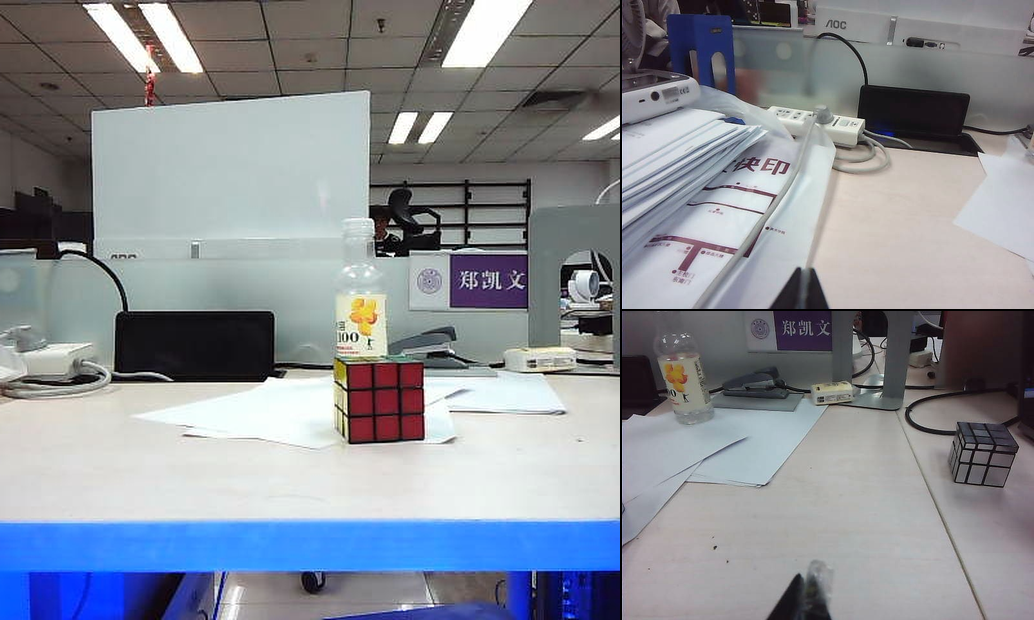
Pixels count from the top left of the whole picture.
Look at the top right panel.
Fingertips to the white power strip at pixel column 845, row 132, what's the distance?
A. 89.0cm
B. 42.8cm
B. 42.8cm
